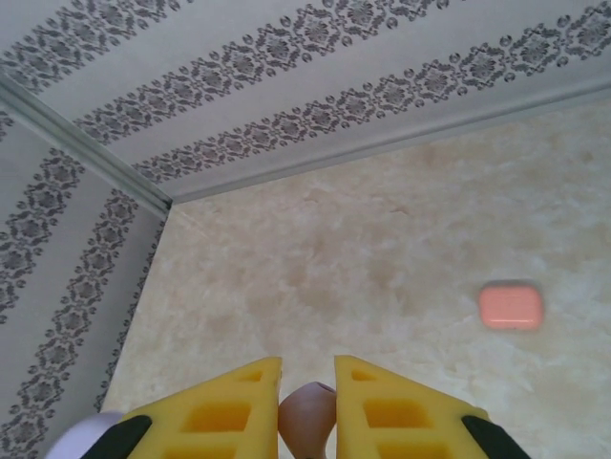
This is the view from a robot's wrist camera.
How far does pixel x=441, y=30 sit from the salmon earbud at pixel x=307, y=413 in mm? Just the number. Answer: 498
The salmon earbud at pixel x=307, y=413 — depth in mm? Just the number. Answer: 90
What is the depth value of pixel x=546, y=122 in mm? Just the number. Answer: 485
